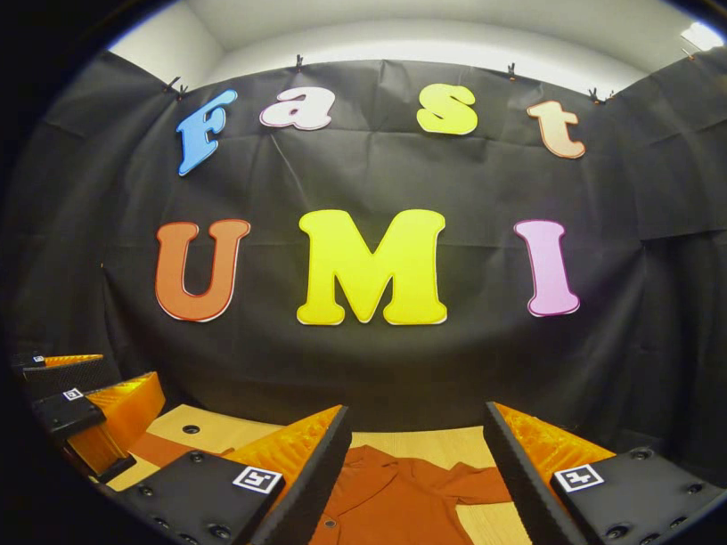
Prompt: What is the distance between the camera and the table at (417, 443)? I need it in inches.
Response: 23.8 inches

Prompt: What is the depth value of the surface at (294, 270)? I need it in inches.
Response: 28.2 inches

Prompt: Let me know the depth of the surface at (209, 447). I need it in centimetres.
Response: 50.6 centimetres

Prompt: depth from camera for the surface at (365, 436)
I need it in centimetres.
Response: 65.3 centimetres

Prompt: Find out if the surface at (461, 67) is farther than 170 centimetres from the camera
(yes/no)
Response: No

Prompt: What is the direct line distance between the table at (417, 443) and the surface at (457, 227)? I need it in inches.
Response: 25.8 inches

